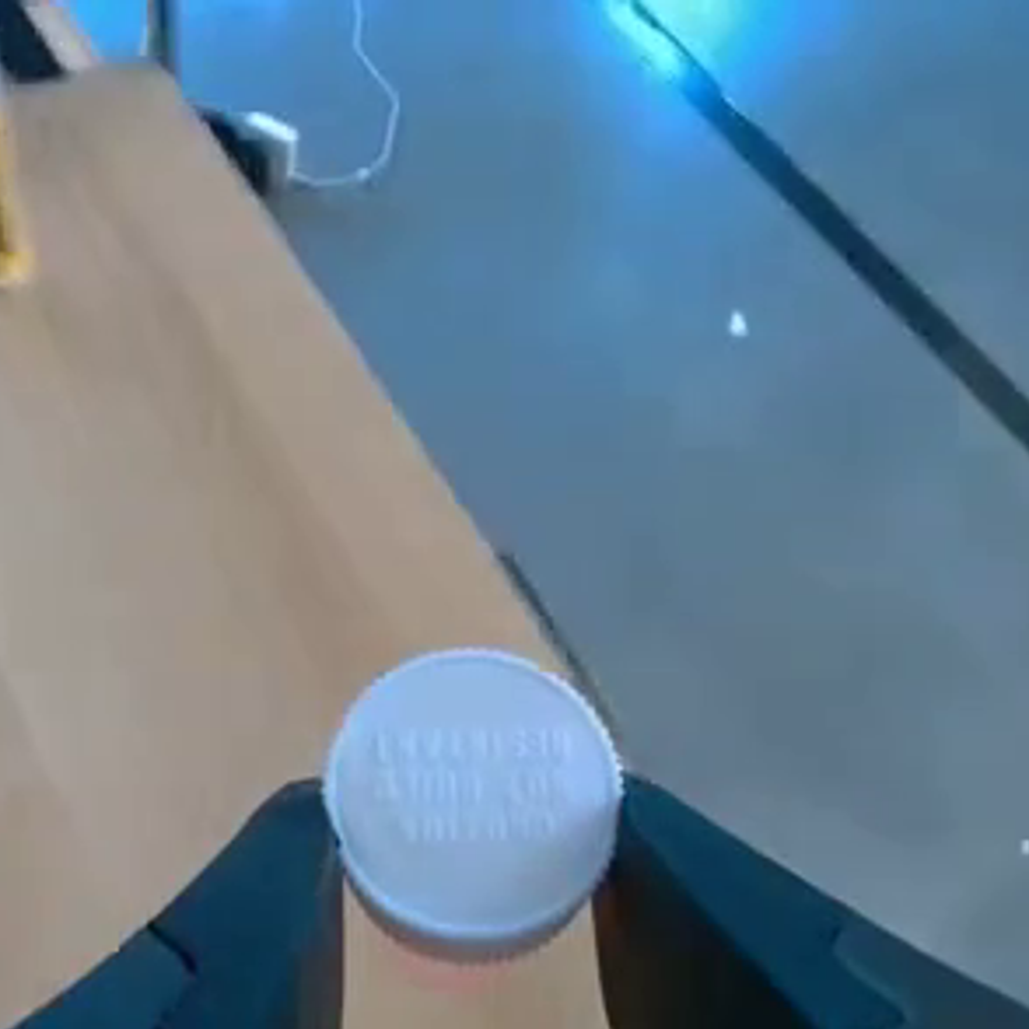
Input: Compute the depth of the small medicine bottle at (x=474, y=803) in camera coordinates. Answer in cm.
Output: 9.6 centimeters
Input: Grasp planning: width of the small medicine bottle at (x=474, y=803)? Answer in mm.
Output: 25 millimeters
